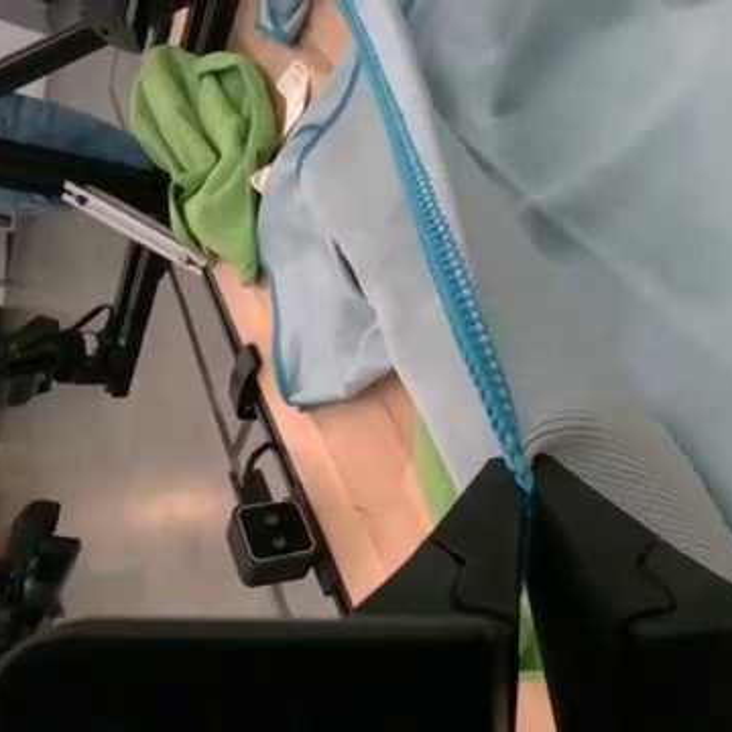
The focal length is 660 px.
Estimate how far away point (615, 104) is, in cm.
26.1
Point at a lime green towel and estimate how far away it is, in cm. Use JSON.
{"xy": [202, 120], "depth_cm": 55.4}
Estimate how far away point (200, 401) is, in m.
2.912
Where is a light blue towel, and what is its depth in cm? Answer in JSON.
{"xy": [663, 232], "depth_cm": 23.5}
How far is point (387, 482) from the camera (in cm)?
37.9
